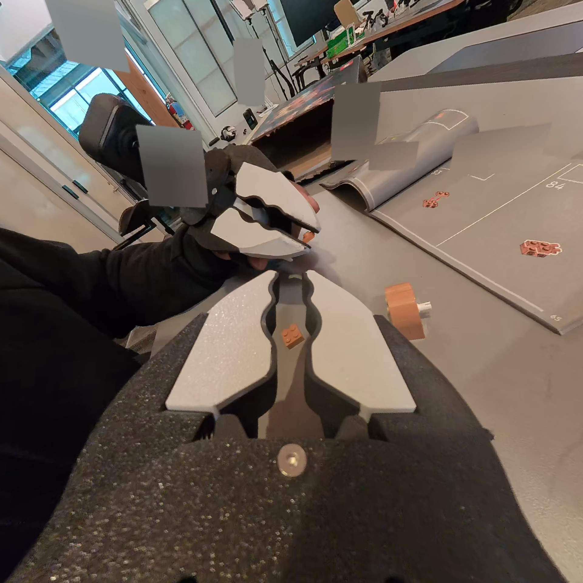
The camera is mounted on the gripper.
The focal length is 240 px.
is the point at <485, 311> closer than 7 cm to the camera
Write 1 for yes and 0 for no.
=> 0
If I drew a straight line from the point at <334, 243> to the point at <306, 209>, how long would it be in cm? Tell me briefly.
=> Approximately 11.1 cm.
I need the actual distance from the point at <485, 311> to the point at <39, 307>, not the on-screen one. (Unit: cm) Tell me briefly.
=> Approximately 38.8 cm.
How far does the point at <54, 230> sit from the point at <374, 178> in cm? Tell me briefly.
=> Roughly 311.2 cm in a straight line.
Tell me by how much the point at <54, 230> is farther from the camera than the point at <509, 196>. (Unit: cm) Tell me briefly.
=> Depth difference is 209.8 cm.
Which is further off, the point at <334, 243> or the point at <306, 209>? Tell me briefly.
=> It's the point at <334, 243>.
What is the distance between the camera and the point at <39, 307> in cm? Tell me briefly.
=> The depth is 24.8 cm.
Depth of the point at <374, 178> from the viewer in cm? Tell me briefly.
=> Its depth is about 25.0 cm.
